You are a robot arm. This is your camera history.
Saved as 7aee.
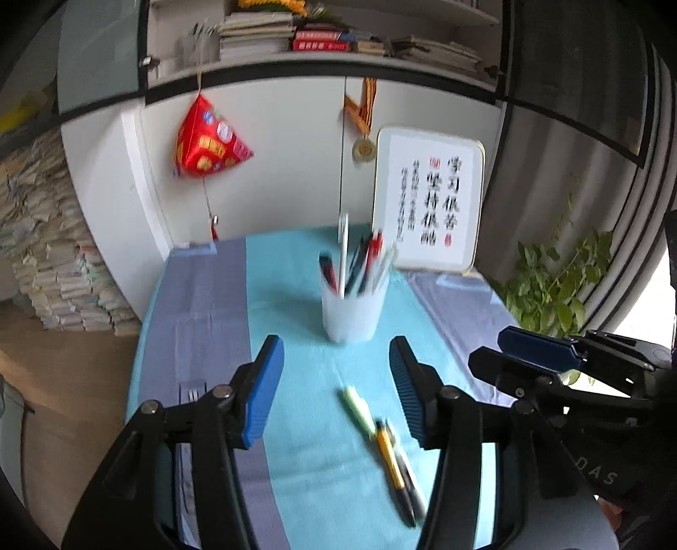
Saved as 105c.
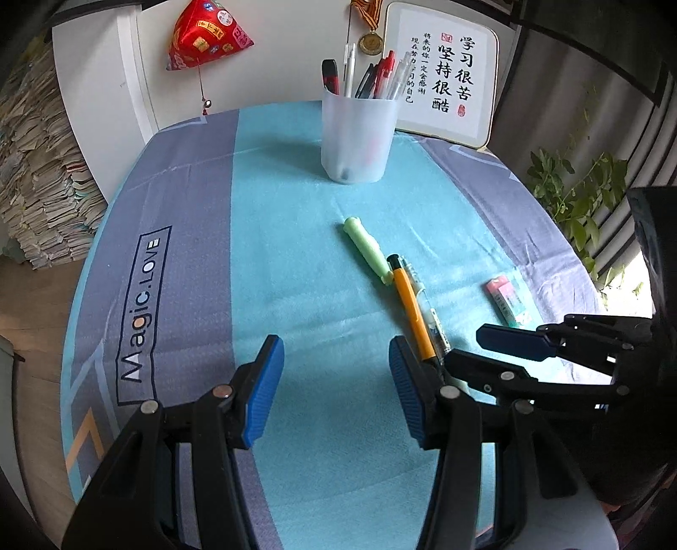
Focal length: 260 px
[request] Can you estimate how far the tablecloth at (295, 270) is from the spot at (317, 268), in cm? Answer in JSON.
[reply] {"value_cm": 1.6}
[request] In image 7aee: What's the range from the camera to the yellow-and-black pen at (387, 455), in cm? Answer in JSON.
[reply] {"value_cm": 20.9}
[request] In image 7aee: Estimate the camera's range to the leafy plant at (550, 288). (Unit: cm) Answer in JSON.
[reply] {"value_cm": 46.4}
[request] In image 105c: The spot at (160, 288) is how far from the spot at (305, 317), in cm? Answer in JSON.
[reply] {"value_cm": 12.0}
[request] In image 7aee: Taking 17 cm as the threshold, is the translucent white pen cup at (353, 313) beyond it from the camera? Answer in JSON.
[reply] {"value": true}
